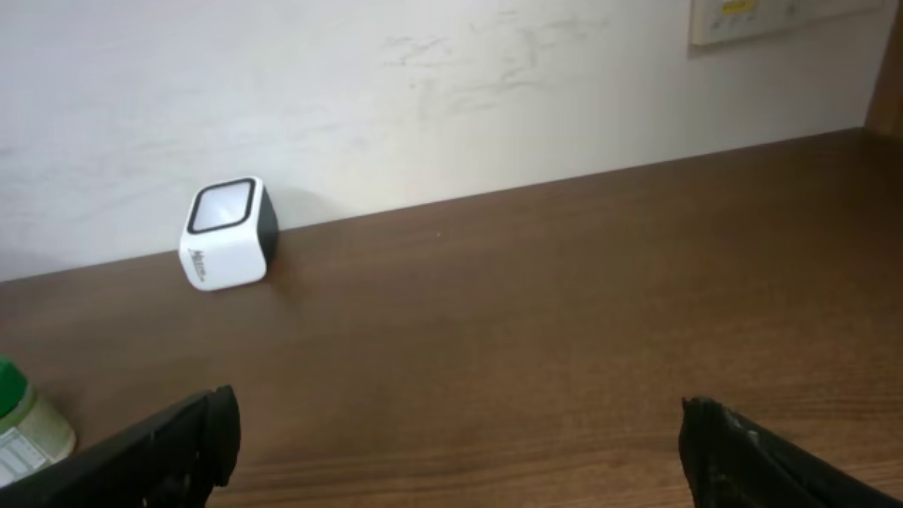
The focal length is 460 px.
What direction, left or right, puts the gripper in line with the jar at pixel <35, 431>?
The jar at pixel <35, 431>? left.
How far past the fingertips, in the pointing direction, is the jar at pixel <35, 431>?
15.8 cm from the fingertips.
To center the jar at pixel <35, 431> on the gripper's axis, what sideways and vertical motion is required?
It's 28.2 cm left and 16.9 cm down in the gripper's frame.
